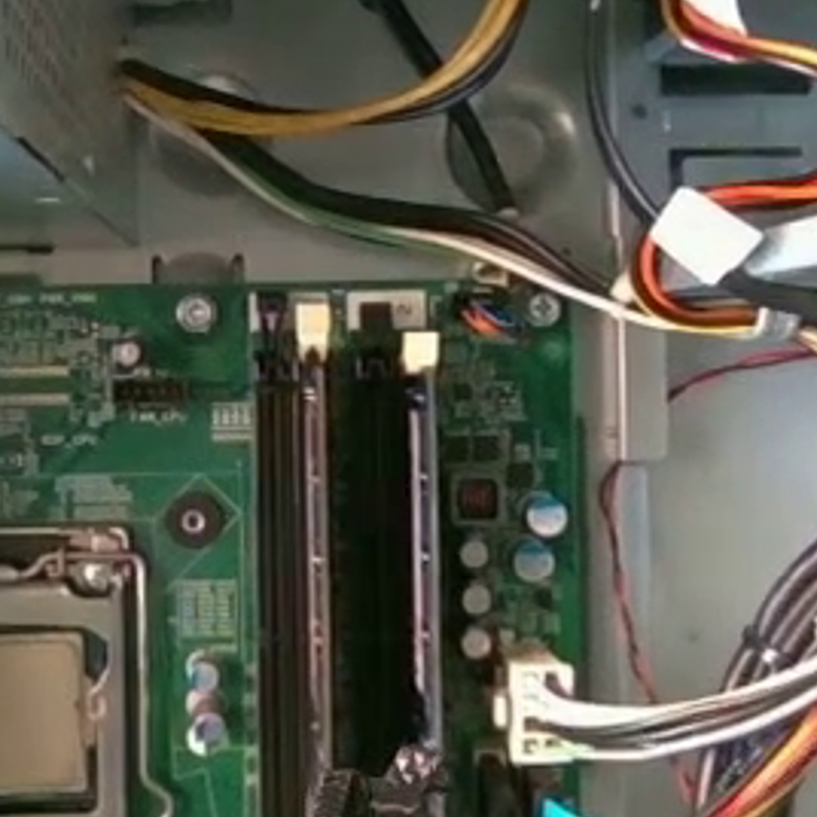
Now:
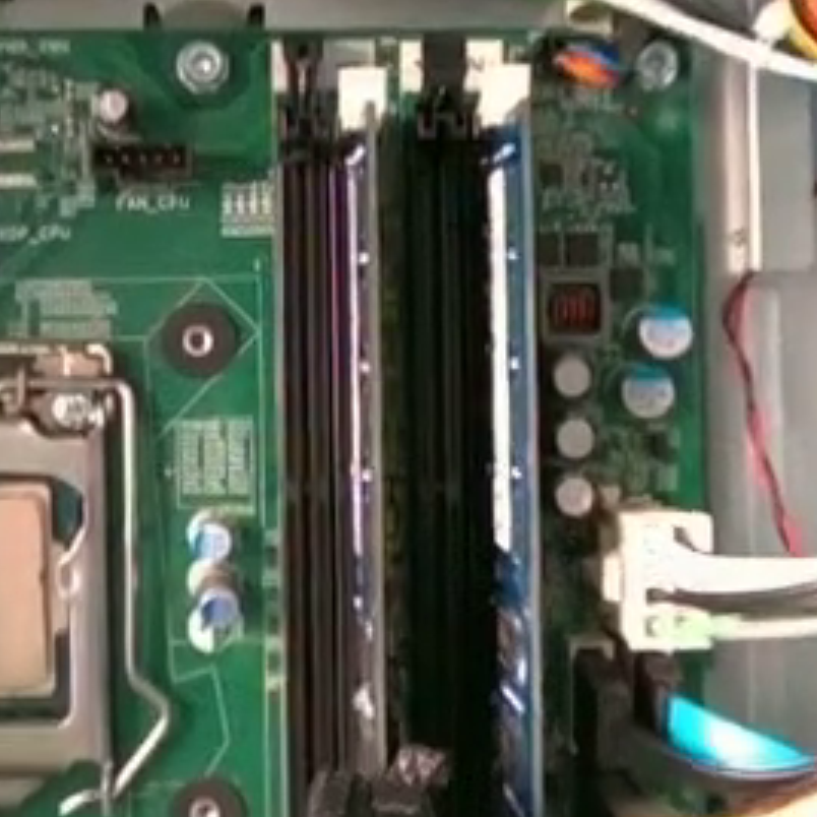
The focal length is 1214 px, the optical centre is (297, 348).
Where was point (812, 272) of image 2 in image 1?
[667, 460]
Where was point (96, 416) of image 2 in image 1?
[116, 579]
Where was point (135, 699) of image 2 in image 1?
[147, 795]
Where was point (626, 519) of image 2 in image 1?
[512, 666]
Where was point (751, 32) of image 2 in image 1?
[609, 295]
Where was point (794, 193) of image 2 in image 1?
[653, 398]
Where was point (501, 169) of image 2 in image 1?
[416, 409]
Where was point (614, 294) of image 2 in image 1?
[510, 483]
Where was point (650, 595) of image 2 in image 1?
[527, 724]
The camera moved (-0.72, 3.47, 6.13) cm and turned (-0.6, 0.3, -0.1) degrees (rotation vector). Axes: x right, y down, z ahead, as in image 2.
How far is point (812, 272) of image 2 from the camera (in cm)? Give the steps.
Same point in image 1: (667, 460)
Lens distortion: small
Without the rotation = (667, 460) rotated by (0.6, -0.3, 0.1) degrees = (660, 448)
Parallax in y = 448 − 272 = 176 px
Pixels from centre = 448 − 348 = 100 px
Depth = (focal length × move down − pixels from centre × move ahead) / parallax = (1214 × 3.47 − 100 × 6.13) / 176 = (4212.58 − 613) / 176 = 3599.58 / 176 = 20.5 cm
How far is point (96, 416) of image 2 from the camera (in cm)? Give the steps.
Same point in image 1: (116, 579)
Lens distortion: small
Without the rotation = (116, 579) rotated by (0.6, -0.3, 0.1) degrees = (109, 566)
Parallax in y = 566 − 416 = 150 px
Pixels from centre = 566 − 348 = 218 px
Depth = (focal length × move down − pixels from centre × move ahead) / parallax = (1214 × 3.47 − 218 × 6.13) / 150 = (4212.58 − 1336.34) / 150 = 2876.24 / 150 = 19.2 cm
